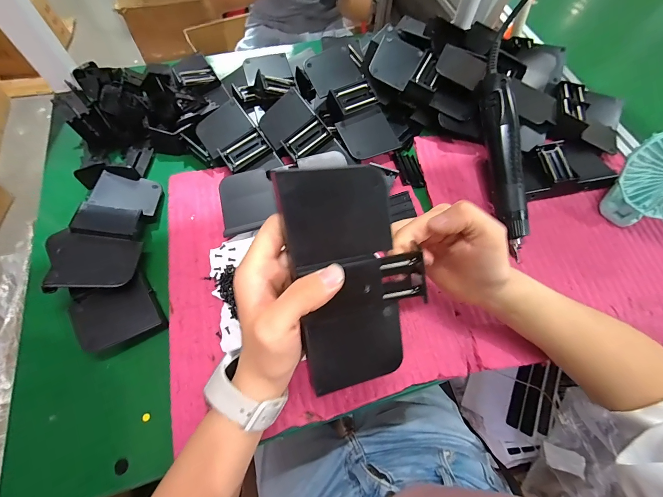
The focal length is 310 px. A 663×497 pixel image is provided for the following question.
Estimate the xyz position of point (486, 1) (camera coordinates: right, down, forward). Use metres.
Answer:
(0.279, -0.445, 0.555)

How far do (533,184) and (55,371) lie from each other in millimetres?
606

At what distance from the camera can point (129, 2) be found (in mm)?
1474

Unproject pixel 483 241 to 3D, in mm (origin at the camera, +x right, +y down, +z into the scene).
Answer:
(112, -5, 228)

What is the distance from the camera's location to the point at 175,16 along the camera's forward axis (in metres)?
1.209

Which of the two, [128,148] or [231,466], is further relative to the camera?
[128,148]

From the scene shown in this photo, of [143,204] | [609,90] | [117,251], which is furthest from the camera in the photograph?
[609,90]

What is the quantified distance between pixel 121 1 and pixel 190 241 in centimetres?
177.3

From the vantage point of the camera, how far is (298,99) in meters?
0.428

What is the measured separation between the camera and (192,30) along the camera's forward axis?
1.187m

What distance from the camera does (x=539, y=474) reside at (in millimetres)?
703

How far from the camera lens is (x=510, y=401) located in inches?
34.40

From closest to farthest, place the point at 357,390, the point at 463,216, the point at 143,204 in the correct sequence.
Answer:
the point at 463,216, the point at 357,390, the point at 143,204

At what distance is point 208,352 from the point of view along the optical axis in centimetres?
31.4

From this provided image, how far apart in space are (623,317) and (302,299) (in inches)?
15.11

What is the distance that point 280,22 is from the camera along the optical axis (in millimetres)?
827

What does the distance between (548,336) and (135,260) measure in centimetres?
42.6

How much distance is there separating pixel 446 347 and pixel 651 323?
0.241 metres

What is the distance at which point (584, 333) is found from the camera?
0.880 feet

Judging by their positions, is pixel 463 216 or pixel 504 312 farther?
pixel 504 312

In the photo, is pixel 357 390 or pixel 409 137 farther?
pixel 409 137

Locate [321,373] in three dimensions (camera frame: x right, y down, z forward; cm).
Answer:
(-0.7, 9.3, 23.1)

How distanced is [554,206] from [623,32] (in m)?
1.218
